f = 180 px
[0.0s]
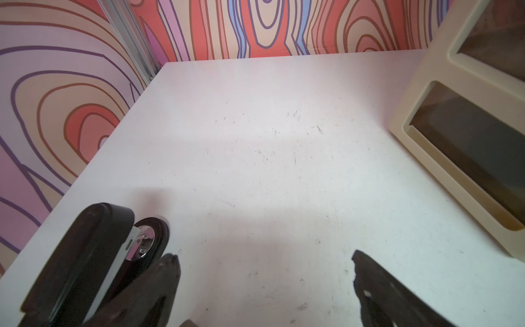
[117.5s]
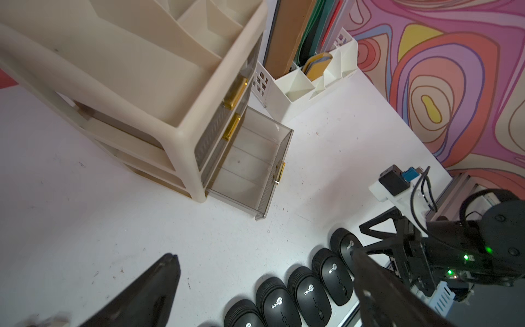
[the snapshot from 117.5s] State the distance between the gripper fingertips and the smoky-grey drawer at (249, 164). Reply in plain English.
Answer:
The gap is 0.324 meters.
